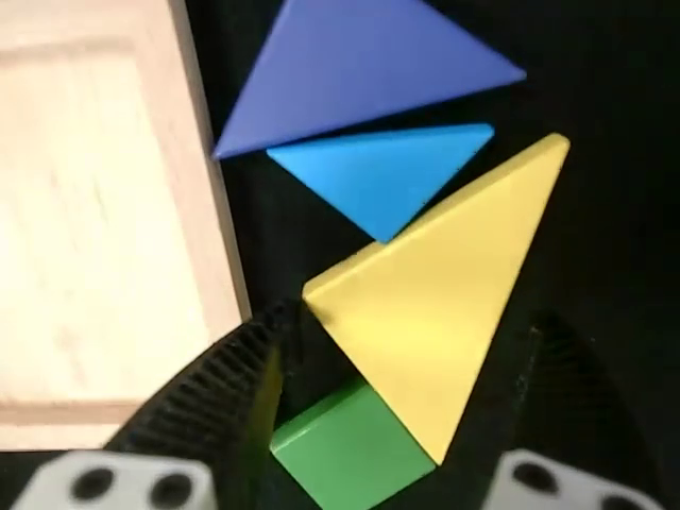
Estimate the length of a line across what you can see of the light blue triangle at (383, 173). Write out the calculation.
Actual span: about 2.5 cm
Endpoints: (379, 133), (391, 238)
Span in pixels = sqrt((391 - 379)^2 + (238 - 133)^2) = 106 px
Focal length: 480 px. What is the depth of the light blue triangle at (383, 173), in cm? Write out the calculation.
Depth = focal length * actual span / span in pixels = 480 * 2.5 / 106 = 11.3 cm
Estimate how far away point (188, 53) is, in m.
0.104
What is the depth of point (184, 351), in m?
0.140
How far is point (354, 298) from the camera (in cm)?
12.2
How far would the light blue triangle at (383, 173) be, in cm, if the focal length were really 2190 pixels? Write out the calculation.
Depth = focal length * actual span / span in pixels = 2190 * 2.5 / 106 = 51.7 cm
